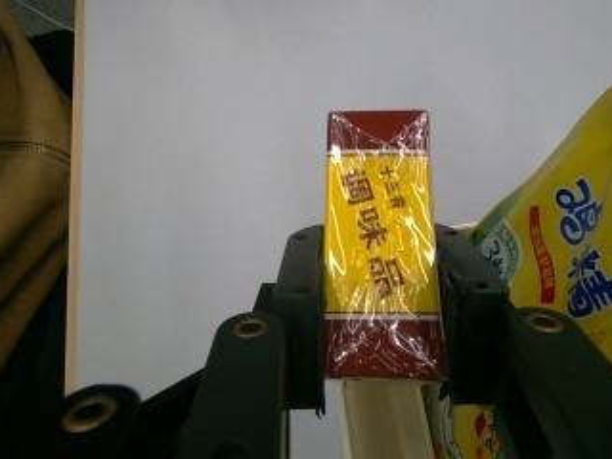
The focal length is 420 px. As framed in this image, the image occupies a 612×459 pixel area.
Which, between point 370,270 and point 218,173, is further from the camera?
point 218,173

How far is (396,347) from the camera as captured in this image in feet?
0.28

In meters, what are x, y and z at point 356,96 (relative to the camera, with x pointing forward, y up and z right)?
(0.320, 0.103, 0.040)

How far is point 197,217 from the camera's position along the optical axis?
0.29 m

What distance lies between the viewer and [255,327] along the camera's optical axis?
7.4cm

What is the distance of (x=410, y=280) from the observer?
91 mm

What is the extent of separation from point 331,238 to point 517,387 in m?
0.05

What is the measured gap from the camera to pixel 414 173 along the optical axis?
103 millimetres

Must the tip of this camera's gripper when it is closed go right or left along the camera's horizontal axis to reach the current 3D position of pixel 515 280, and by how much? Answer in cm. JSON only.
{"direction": "right", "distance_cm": 6.6}

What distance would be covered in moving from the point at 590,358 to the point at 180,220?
264 mm

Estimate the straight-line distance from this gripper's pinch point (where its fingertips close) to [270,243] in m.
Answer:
0.18

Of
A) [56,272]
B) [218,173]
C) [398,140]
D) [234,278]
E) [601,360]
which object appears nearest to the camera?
[601,360]

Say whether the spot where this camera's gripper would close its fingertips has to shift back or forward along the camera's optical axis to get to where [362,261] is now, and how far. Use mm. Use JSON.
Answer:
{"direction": "back", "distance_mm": 18}

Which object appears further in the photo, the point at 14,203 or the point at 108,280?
the point at 14,203

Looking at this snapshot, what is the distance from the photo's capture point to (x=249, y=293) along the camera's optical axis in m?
0.27

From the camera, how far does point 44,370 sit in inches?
12.20

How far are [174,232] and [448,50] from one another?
0.26 m

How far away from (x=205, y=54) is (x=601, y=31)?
33.5 centimetres

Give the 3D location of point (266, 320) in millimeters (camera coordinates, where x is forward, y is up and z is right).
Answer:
(74, -16, -7)

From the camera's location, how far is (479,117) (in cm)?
31.1

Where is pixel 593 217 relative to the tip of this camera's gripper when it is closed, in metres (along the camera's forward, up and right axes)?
(0.014, 0.010, 0.074)

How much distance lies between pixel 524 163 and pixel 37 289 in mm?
378

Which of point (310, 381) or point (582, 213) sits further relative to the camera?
point (582, 213)

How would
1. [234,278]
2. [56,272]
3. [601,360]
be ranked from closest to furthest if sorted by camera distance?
[601,360]
[234,278]
[56,272]

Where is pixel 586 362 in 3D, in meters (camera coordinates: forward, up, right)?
(0.059, -0.020, 0.042)

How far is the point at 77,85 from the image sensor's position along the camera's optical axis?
330 mm

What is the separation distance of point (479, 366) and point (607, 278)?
6.3 centimetres
